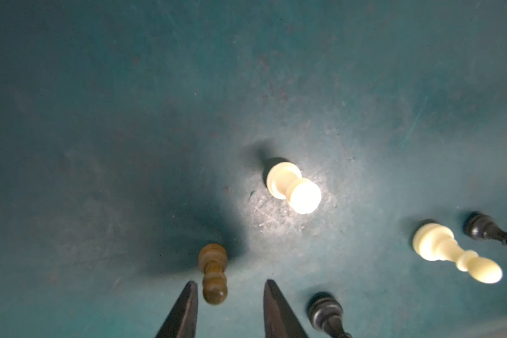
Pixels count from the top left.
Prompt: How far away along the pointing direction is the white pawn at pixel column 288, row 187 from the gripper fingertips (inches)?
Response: 0.5 inches along the approach axis.

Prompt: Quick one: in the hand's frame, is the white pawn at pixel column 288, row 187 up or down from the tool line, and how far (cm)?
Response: You'd move 4.8 centimetres up.

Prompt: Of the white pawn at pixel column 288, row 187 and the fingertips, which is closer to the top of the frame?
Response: The white pawn at pixel column 288, row 187 is nearer the top of the frame than the fingertips.

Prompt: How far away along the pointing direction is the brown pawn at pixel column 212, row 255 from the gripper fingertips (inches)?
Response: 0.6 inches along the approach axis.

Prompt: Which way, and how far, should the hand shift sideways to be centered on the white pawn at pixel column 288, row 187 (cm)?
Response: My estimate is 2.4 centimetres to the right.

